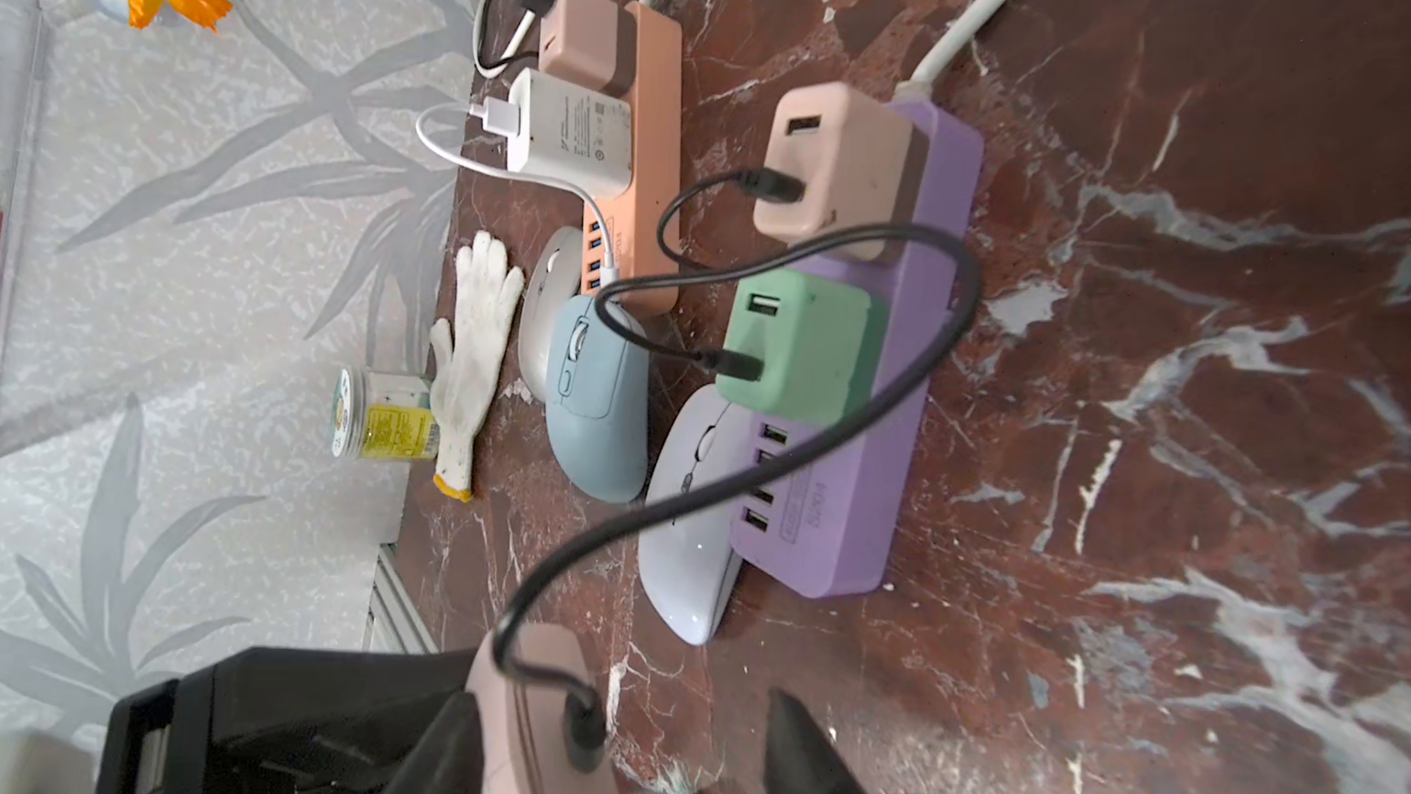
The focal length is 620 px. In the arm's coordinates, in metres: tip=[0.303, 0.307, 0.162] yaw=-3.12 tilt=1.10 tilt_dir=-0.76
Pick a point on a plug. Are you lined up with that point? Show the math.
Plug: at (587, 733)
Going straight down, the gripper lands at: (1048, 622)
Gap right in the image ~ -0.020 m
Gap up in the image ~ -0.009 m
Image right, in the arm's axes = (cos(yaw), sin(yaw)) = (cos(-3.12), sin(-3.12)) = (-1.000, -0.022)
Image up, in the arm's axes = (-sin(yaw), cos(yaw)) = (0.022, -1.000)
Move = gap right * image right + gap up * image up = -0.020 * (-1.000, -0.022) + (-0.009) * (0.022, -1.000) = (0.020, 0.009) m
Goal = tip + move = (0.303, 0.307) + (0.020, 0.009) = (0.323, 0.316) m
Length of the move = sqrt(0.020**2 + 0.009**2) = 0.022 m
Lined up (within 0.02 m)? 0.022 >= 0.02, so no
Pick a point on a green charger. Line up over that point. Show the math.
Green charger: at (796, 357)
Going straight down, the gripper lands at: (1048, 622)
Gap right in the image ~ -0.027 m
Gap up in the image ~ 0.069 m
Image right, in the arm's axes = (cos(yaw), sin(yaw)) = (cos(-3.12), sin(-3.12)) = (-1.000, -0.022)
Image up, in the arm's axes = (-sin(yaw), cos(yaw)) = (0.022, -1.000)
Move = gap right * image right + gap up * image up = -0.027 * (-1.000, -0.022) + 0.069 * (0.022, -1.000) = (0.029, -0.068) m
Goal = tip + move = (0.303, 0.307) + (0.029, -0.068) = (0.332, 0.239) m
Length of the move = sqrt(0.029**2 + (-0.068)**2) = 0.074 m
Already lined up (within 0.02 m)? 0.074 >= 0.02, so no
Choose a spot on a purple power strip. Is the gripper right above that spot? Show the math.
Purple power strip: at (852, 496)
Going straight down, the gripper lands at: (1048, 622)
Gap right in the image ~ -0.041 m
Gap up in the image ~ 0.034 m
Image right, in the arm's axes = (cos(yaw), sin(yaw)) = (cos(-3.12), sin(-3.12)) = (-1.000, -0.022)
Image up, in the arm's axes = (-sin(yaw), cos(yaw)) = (0.022, -1.000)
Move = gap right * image right + gap up * image up = -0.041 * (-1.000, -0.022) + 0.034 * (0.022, -1.000) = (0.042, -0.033) m
Goal = tip + move = (0.303, 0.307) + (0.042, -0.033) = (0.345, 0.274) m
Length of the move = sqrt(0.042**2 + (-0.033)**2) = 0.053 m
Lined up (within 0.02 m)? 0.053 >= 0.02, so no
